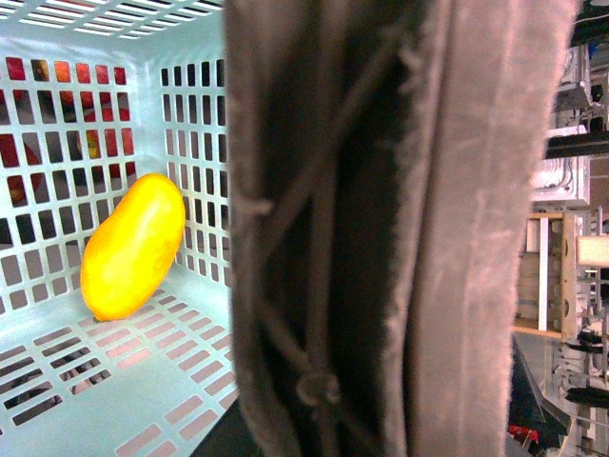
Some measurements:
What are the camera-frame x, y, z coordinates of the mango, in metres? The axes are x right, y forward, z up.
(-0.127, 0.277, -0.013)
